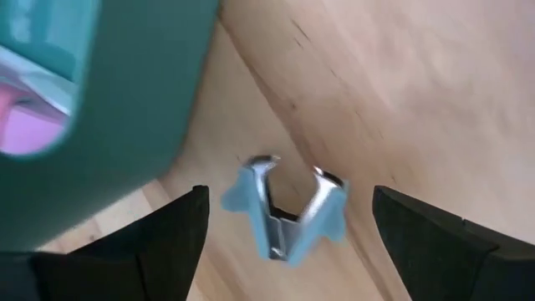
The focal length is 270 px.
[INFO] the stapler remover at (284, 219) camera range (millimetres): 125
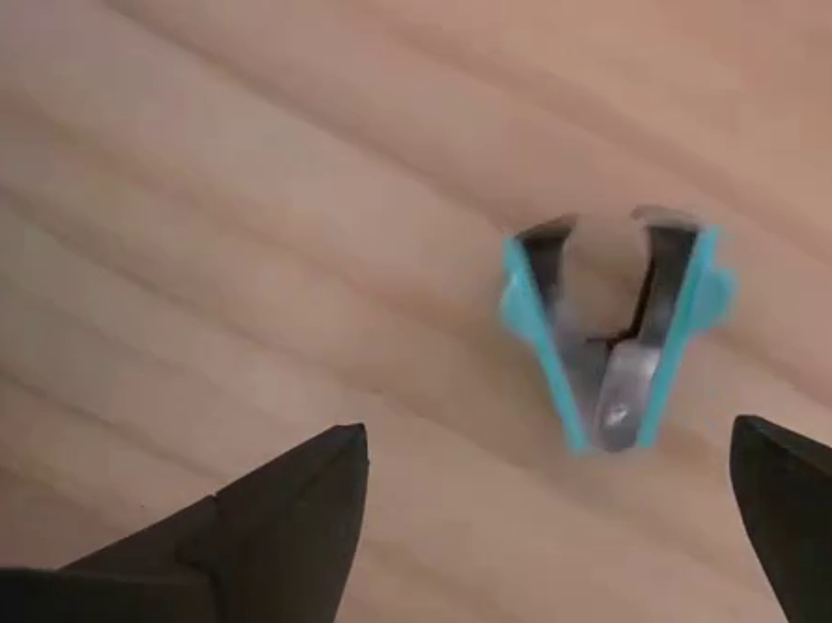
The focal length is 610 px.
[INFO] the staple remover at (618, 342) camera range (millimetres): 135
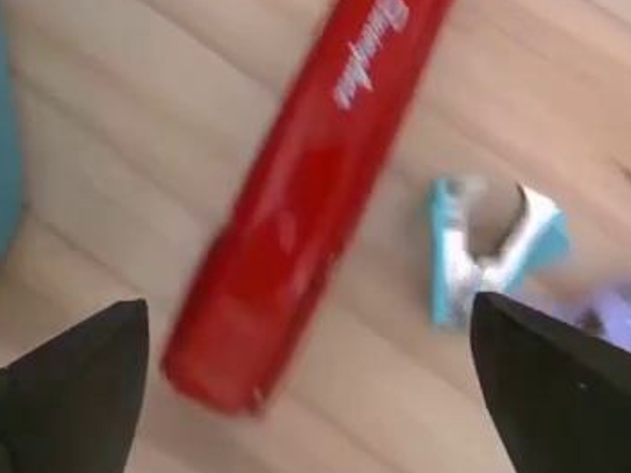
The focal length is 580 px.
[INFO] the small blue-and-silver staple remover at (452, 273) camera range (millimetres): 201
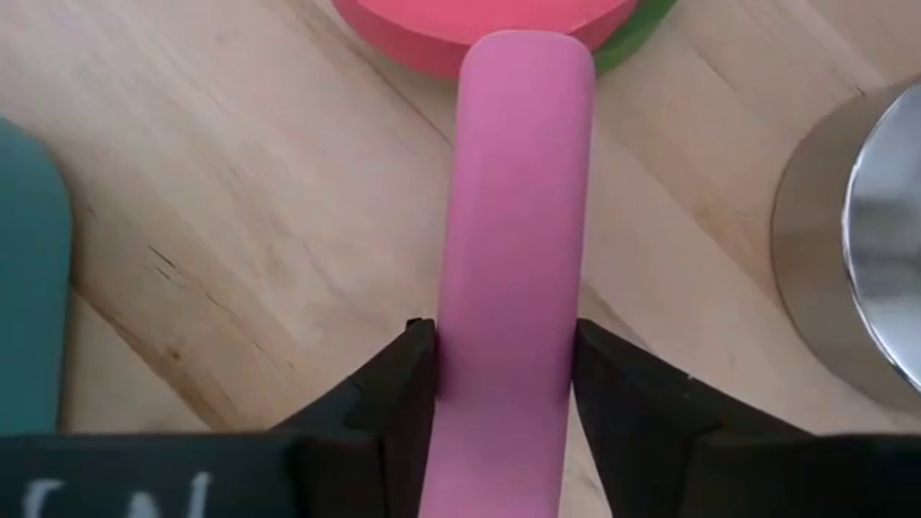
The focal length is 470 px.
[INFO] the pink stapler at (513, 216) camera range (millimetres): 99
